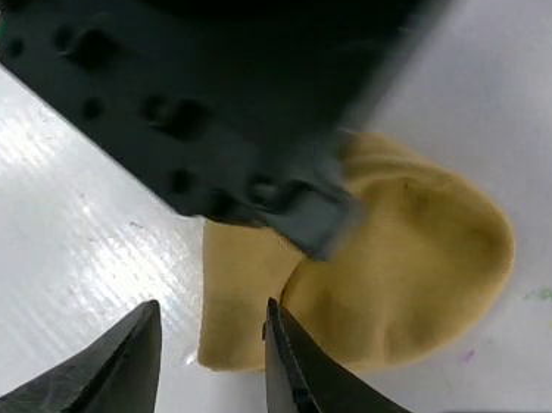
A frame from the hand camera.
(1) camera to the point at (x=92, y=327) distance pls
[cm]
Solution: approx. 18.8 centimeters
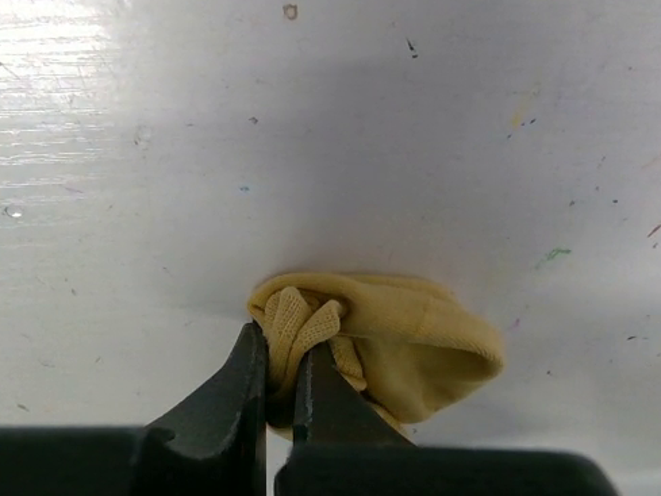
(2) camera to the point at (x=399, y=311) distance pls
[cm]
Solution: approx. 14.5 centimeters
